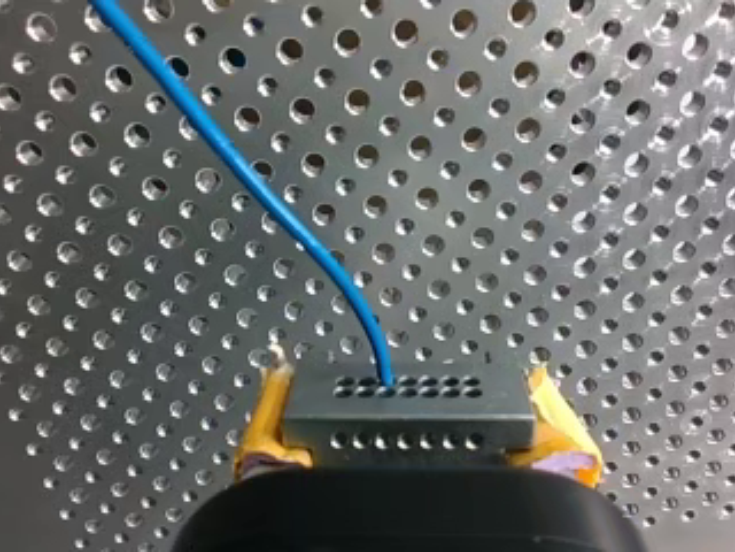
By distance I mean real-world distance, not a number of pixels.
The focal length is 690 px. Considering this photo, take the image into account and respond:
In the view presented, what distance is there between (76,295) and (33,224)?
0.107 ft

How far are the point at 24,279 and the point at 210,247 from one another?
0.075 metres

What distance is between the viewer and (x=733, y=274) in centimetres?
28.3

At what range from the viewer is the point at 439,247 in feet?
0.915

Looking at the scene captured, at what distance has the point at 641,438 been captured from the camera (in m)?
0.321

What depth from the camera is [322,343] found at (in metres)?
0.295

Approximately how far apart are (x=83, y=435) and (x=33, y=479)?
0.124 ft

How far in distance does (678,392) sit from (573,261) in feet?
0.289

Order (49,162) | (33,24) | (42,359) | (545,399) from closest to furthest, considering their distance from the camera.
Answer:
(545,399), (33,24), (49,162), (42,359)

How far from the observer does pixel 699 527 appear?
0.349 m

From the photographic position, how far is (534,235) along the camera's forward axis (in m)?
0.277

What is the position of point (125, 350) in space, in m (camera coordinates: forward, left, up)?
(0.295, 0.102, -0.032)

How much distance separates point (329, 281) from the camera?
0.926ft

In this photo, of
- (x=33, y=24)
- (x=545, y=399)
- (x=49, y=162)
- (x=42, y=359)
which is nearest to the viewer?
(x=545, y=399)

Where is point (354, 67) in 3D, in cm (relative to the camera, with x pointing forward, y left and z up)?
(24.5, 0.4, 7.3)

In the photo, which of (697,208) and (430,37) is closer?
(430,37)

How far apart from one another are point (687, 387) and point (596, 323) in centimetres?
5.9

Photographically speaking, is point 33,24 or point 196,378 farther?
point 196,378

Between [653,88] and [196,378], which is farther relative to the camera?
[196,378]

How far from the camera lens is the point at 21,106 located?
0.820 ft

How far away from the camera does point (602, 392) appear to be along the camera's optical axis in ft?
1.014

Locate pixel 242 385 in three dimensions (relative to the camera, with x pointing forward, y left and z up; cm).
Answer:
(30.5, 5.5, -4.8)

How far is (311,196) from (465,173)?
0.059 meters
